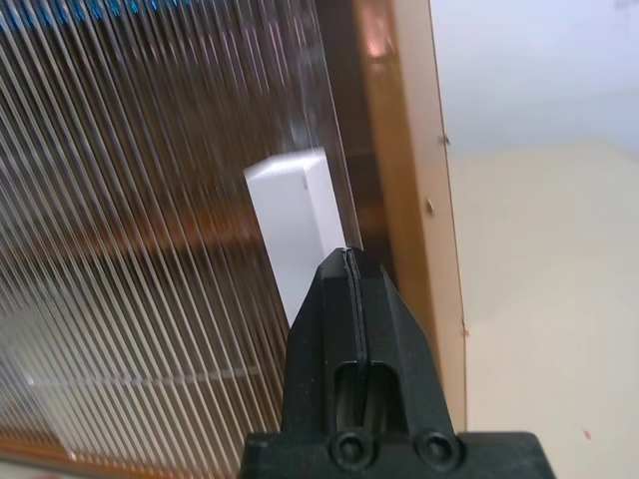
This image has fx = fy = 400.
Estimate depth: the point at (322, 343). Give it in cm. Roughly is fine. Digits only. 7
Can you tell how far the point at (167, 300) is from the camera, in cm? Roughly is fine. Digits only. 15
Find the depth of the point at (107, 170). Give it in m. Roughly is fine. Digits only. 0.14
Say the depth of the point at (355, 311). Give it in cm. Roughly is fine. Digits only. 8
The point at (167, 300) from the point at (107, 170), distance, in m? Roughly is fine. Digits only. 0.05
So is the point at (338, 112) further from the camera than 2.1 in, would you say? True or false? true
